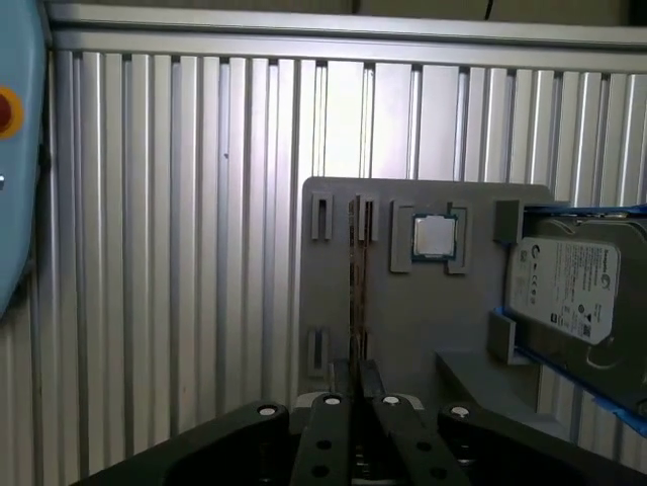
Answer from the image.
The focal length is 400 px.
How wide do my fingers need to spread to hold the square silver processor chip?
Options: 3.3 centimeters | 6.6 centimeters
3.3 centimeters
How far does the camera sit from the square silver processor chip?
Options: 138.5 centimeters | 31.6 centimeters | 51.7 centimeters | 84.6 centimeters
31.6 centimeters
